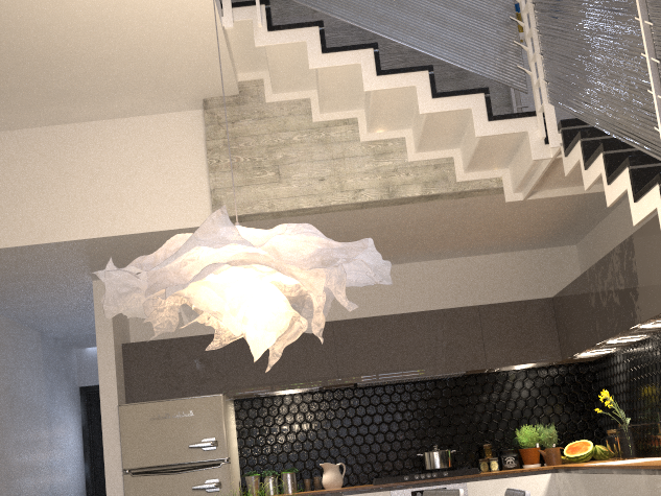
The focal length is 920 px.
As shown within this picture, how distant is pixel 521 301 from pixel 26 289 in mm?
4026

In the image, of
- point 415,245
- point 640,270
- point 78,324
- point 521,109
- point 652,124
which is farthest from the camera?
point 78,324

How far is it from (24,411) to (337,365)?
319cm

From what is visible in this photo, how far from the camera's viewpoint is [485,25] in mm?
5334

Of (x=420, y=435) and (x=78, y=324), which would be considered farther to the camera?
(x=78, y=324)

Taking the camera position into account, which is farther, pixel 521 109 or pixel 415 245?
pixel 415 245

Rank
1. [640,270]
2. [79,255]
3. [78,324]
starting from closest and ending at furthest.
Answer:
[640,270]
[79,255]
[78,324]

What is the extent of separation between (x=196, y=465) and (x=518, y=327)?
2.81m

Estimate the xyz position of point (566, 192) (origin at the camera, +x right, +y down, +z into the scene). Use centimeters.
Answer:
(151, -35, 600)

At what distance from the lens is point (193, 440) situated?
6993mm

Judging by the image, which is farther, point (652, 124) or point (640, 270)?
point (640, 270)

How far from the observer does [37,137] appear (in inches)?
249

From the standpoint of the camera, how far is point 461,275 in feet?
26.3

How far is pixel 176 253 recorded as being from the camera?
122 inches

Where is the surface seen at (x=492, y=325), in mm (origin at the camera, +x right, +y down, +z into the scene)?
(1321, 633, 7550)

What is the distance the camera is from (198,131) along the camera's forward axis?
634cm

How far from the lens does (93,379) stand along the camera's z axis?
10561 mm

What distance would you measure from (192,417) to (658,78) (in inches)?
183

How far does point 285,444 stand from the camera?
7668 mm

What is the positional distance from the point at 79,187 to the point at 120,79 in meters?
0.88

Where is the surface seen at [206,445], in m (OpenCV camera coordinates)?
(-0.94, 1.50, 6.93)

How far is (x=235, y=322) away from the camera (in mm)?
3294

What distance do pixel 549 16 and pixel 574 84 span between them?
1.69 ft
